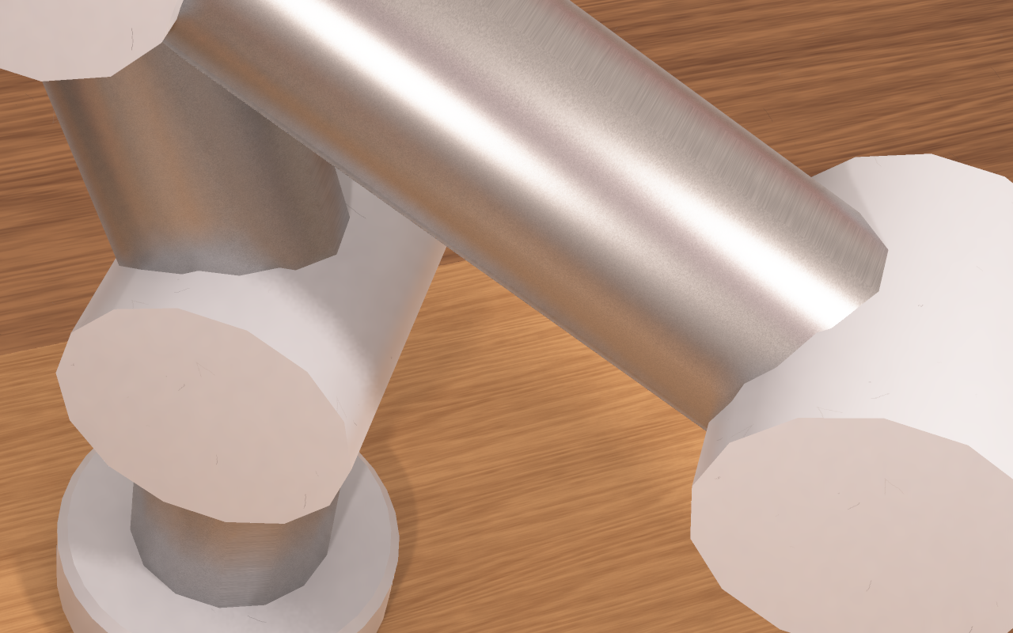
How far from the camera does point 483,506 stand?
0.890m

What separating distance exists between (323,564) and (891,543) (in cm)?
30.3

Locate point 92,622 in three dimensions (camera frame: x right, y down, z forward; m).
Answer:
(-0.164, 0.121, 0.780)

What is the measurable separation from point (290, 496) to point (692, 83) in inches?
66.41

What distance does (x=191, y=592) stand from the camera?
0.785 meters

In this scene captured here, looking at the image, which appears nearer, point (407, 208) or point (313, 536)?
point (407, 208)

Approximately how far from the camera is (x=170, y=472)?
70.3cm

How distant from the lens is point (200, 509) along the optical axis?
71.4cm

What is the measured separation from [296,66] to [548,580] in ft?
1.202

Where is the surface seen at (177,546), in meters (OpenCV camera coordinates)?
(-0.128, 0.089, 0.766)

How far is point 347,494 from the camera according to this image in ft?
2.745

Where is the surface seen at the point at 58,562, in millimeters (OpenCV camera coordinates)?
(-182, 100, 801)

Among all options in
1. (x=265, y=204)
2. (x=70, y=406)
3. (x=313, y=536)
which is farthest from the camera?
(x=313, y=536)

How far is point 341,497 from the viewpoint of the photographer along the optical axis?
32.88 inches

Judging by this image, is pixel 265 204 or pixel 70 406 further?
pixel 70 406

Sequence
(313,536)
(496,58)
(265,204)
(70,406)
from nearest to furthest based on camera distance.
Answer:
(496,58) < (265,204) < (70,406) < (313,536)

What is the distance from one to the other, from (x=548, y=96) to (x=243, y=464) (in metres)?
0.198

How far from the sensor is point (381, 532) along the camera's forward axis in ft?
2.713

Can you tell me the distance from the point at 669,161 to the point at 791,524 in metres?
0.113

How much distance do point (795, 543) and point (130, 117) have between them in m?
0.241

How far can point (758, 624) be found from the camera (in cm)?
87.4

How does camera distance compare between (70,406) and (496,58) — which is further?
(70,406)

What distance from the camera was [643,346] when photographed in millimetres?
584
